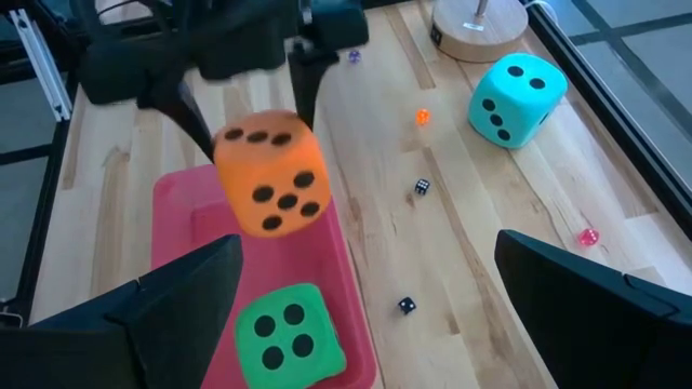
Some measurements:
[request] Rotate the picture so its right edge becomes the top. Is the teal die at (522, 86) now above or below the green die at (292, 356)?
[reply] Above
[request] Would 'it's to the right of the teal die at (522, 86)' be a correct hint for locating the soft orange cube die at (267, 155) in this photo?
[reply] No
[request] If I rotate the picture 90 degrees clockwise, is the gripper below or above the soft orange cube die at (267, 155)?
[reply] Below
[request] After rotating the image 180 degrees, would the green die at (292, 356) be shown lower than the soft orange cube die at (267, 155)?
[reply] No
